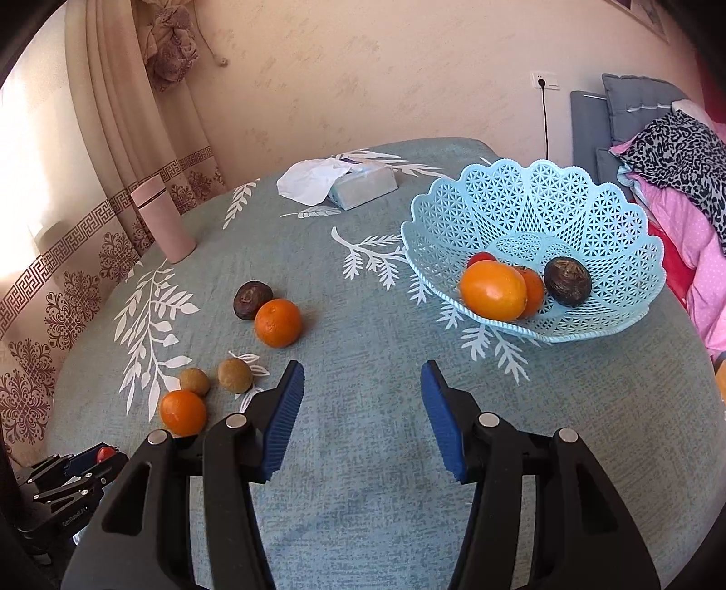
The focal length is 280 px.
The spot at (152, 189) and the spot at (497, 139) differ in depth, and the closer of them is the spot at (152, 189).
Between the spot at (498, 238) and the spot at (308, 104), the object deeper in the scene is the spot at (308, 104).
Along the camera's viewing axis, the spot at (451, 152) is 45.4 cm out.
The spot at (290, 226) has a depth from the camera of 37.6 cm.
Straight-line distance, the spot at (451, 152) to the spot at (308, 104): 75.7 cm.
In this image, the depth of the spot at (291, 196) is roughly 40.3 cm.
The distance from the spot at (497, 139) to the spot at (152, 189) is 128.2 cm.
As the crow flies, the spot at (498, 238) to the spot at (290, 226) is 27.1 cm.
